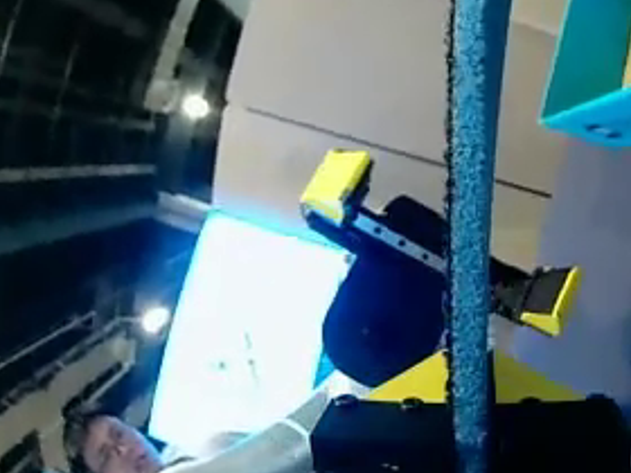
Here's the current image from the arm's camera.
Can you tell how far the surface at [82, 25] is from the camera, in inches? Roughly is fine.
about 170 in
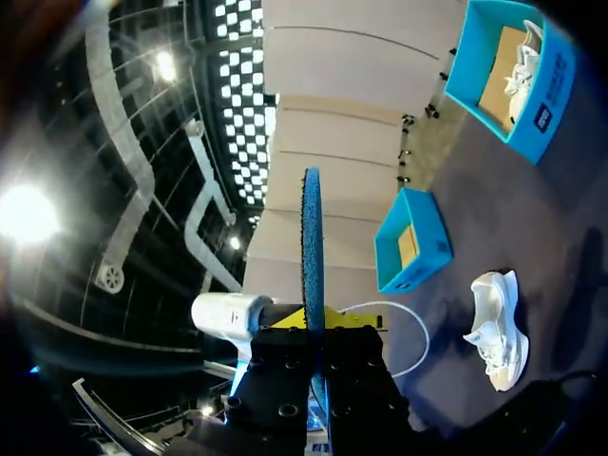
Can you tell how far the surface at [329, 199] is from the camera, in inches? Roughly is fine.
about 102 in
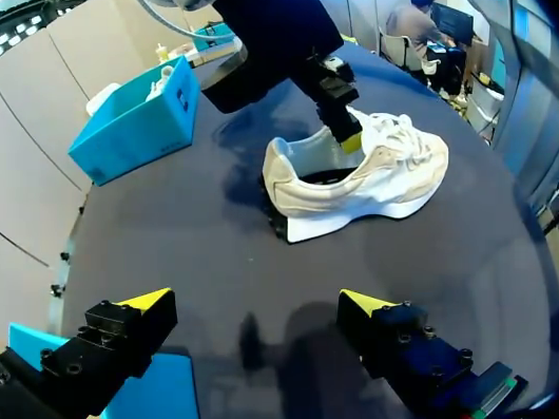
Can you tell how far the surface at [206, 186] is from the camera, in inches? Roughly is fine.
about 14 in
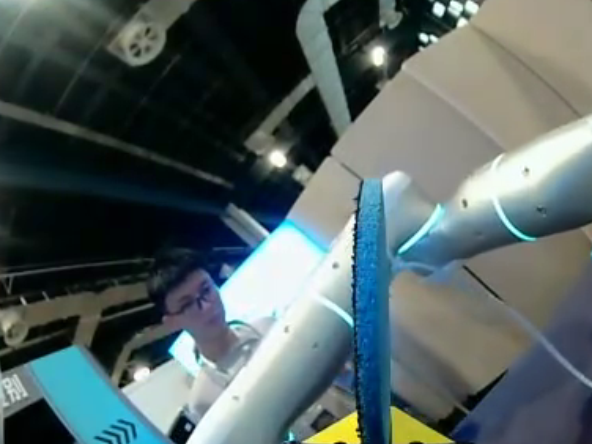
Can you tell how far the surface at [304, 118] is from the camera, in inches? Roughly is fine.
about 262 in
